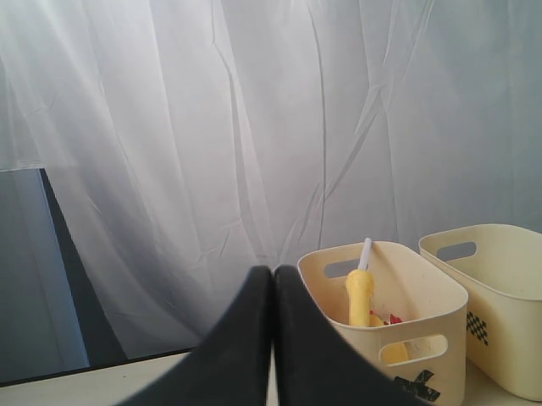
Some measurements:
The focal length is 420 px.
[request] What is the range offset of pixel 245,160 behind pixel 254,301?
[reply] 711 mm
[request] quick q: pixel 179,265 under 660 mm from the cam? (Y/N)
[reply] N
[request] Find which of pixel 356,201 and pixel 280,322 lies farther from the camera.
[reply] Pixel 356,201
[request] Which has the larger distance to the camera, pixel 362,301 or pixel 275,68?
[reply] Pixel 275,68
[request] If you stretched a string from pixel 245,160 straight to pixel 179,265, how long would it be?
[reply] 266 mm
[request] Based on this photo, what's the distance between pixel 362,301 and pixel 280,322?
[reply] 519 mm
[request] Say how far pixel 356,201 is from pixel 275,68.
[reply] 306 mm
